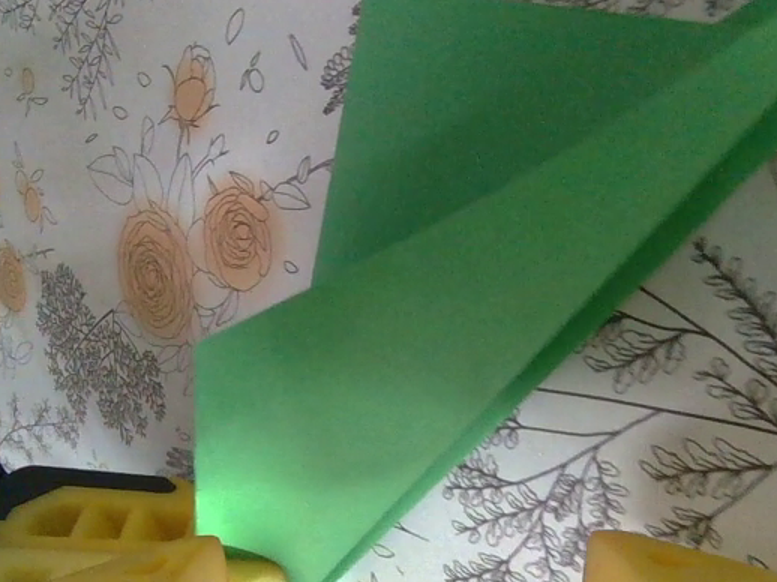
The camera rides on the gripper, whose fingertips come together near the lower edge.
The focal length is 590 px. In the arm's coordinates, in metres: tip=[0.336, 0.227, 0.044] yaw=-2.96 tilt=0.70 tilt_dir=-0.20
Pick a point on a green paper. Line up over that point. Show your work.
Green paper: at (533, 152)
Where the gripper would land: (497, 492)
Offset right in the picture ~ 0.007 m
Offset up in the picture ~ 0.064 m
Picture right, in the arm's axes = (cos(yaw), sin(yaw)) = (cos(-2.96), sin(-2.96)) = (-0.984, -0.181)
Picture up, in the arm's axes = (-sin(yaw), cos(yaw)) = (0.181, -0.984)
Move = offset right * picture right + offset up * picture up = 0.007 * (-0.984, -0.181) + 0.064 * (0.181, -0.984) = (0.005, -0.064) m
Target = tip + move = (0.336, 0.227) + (0.005, -0.064) = (0.341, 0.163) m
Distance to move = sqrt(0.005**2 + (-0.064)**2) = 0.064 m
Already lined up (within 0.02 m)? 0.064 >= 0.02, so no
